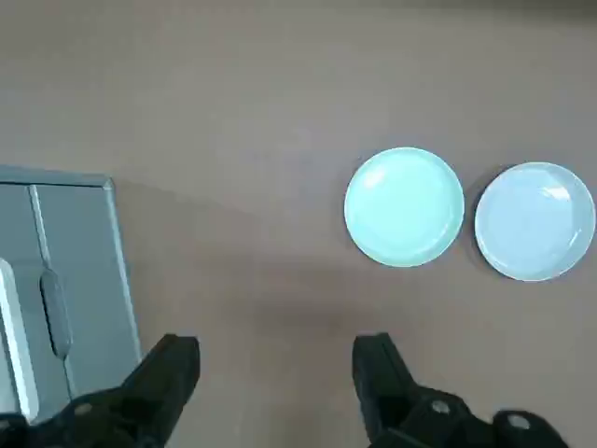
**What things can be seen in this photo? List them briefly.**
Two plates, a grey box-like object, black gripper fingers

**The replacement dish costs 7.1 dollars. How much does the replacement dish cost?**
7.1 dollars

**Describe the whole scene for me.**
Seen from above, two round plates, one mint green and one pale blue-white, lie side by side on a plain beige surface. A grey box-like object with a light-coloured bar is partly in view at the left. The black fingers of a gripper reach in from the bottom edge.

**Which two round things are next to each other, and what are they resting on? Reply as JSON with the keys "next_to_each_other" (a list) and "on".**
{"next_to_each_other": ["mint green plate", "pale blue-white plate"], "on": "beige surface"}

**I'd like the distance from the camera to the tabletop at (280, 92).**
approximately 0.56 m

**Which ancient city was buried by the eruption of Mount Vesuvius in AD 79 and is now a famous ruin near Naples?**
The city was Pompeii.

